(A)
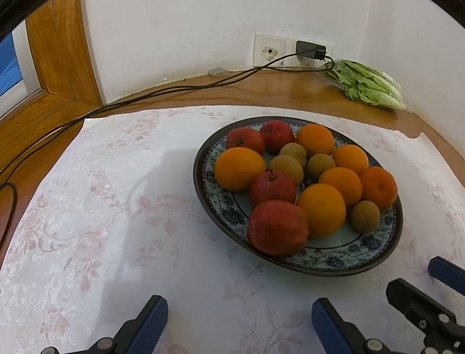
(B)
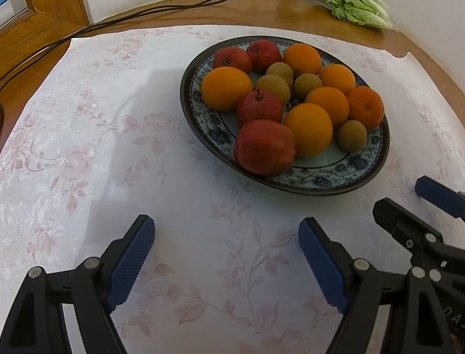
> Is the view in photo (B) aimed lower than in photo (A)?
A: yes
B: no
A: yes
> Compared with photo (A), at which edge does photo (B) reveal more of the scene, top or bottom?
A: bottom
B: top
A: bottom
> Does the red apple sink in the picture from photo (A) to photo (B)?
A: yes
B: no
B: no
